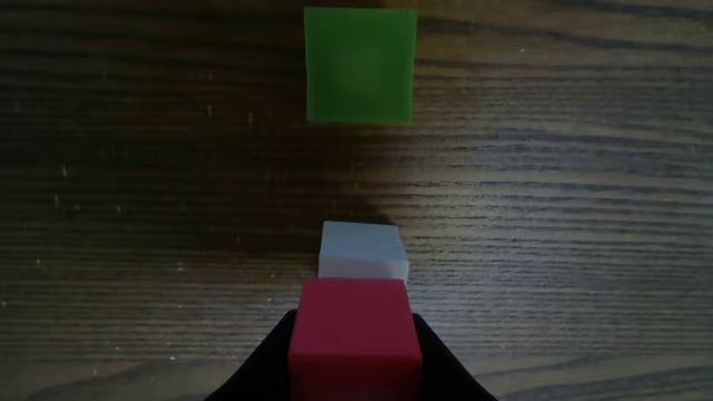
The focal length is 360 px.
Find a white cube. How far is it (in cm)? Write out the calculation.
Position in the image: (362, 253)
Edges: (320, 249), (406, 253)
Span in pixels = √((406 - 320)² + (253 - 249)²) = 86 px
Real span ≈ 2.5 cm
Distance from the camera = focal length · real span / span in pixels = 360 · 2.5 / 86 = 10.5 cm
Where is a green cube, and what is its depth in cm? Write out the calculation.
Position in the image: (359, 66)
Edges: (306, 64), (413, 64)
Span in pixels = 413 - 306 = 107 px
Real span ≈ 2.5 cm
Distance from the camera = focal length · real span / span in pixels = 360 · 2.5 / 107 = 8.4 cm
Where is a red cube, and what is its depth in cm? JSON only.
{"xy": [354, 334], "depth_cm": 7.7}
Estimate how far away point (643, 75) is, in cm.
11.3
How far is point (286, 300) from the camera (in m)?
0.136
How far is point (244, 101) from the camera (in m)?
0.113
